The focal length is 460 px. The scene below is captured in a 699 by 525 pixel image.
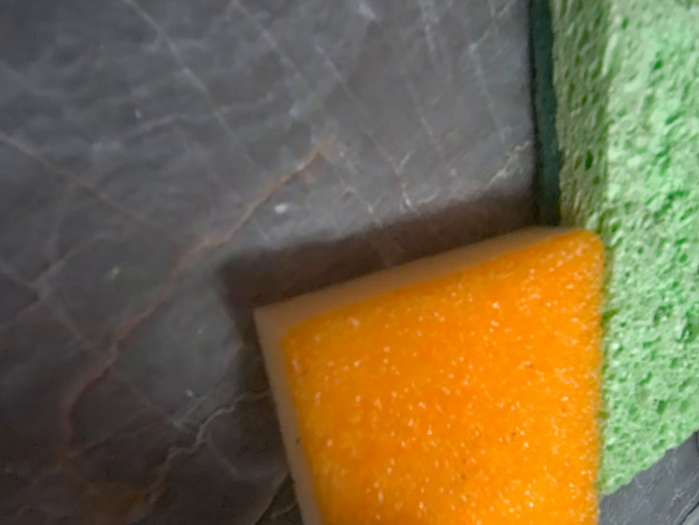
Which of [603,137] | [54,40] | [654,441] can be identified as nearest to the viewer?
[54,40]

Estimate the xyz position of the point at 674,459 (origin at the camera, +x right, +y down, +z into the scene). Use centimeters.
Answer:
(12.4, 7.0, 16.3)

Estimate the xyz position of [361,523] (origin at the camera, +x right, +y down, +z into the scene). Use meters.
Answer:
(0.002, 0.043, 0.078)

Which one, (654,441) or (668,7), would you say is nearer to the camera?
(668,7)

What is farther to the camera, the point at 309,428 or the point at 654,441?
the point at 654,441

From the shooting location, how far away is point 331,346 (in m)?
0.072

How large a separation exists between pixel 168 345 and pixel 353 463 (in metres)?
0.036

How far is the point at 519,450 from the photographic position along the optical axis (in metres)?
0.091

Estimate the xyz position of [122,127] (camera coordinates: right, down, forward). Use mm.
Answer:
(-33, -18, 72)

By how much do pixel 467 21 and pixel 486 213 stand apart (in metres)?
0.036

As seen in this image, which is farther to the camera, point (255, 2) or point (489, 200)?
point (489, 200)

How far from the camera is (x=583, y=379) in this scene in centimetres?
9.7

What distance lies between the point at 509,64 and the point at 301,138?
5.0 cm

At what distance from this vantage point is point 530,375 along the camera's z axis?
0.090 metres

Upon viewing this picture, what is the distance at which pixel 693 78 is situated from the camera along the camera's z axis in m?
0.100

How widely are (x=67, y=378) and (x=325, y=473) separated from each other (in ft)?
0.138

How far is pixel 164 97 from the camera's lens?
7.4 centimetres

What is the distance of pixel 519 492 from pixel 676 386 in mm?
59

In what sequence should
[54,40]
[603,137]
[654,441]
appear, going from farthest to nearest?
[654,441], [603,137], [54,40]

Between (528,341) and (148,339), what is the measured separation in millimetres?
69

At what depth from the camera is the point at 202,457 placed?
0.278ft

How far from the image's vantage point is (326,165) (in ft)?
0.284

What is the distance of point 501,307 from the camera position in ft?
0.276
